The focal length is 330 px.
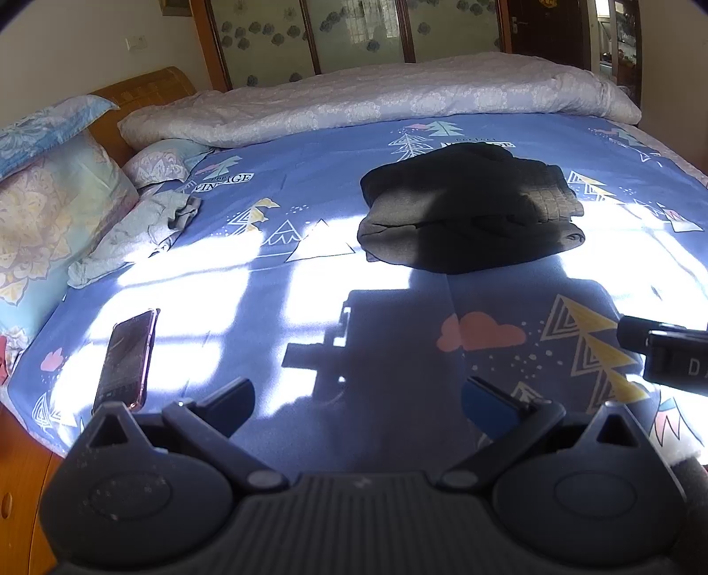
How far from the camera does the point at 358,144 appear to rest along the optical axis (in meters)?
0.700

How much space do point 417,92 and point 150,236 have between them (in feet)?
2.603

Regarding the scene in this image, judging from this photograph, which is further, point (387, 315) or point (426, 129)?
point (426, 129)

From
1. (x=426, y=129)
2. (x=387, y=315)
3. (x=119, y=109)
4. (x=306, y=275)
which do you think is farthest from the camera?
(x=119, y=109)

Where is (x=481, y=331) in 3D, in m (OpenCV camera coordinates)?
(0.102, 0.023, 0.269)

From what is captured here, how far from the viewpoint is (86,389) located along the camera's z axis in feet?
0.942

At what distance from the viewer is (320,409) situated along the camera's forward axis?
0.240 metres

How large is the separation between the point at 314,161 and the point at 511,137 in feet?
1.506

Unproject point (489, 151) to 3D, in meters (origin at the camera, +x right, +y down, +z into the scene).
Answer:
(0.181, -0.217, 0.409)

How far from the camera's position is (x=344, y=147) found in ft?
2.300

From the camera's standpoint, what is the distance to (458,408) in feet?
0.724

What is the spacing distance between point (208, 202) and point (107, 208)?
30.6 cm

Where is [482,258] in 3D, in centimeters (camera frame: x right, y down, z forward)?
(12.5, -4.8, 32.4)

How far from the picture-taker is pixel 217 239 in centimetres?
48.4

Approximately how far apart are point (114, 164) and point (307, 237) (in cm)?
71.0

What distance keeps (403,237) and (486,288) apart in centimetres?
10.2

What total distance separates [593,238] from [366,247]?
0.959 feet

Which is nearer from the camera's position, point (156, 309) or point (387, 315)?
point (387, 315)

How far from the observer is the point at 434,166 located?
14.83 inches

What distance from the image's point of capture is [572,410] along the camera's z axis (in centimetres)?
19.2

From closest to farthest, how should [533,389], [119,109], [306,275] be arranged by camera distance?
[533,389]
[306,275]
[119,109]

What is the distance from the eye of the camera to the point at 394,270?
349mm

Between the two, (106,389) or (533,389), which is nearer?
(533,389)
